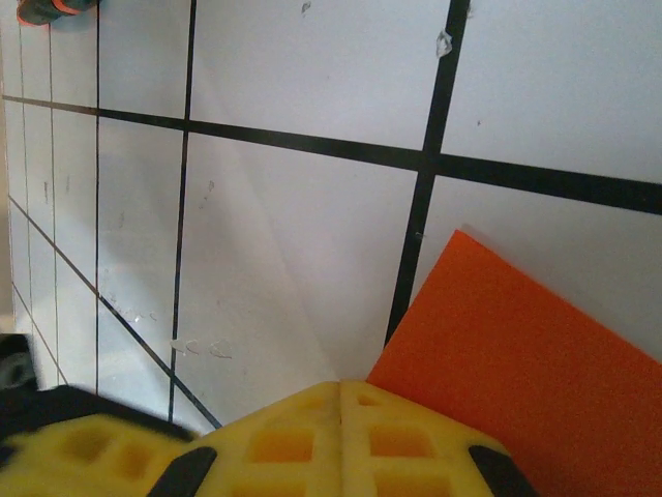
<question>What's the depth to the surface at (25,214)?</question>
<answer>0.379 m</answer>
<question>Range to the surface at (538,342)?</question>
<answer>0.065 m</answer>
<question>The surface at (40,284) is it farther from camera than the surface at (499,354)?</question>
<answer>yes</answer>
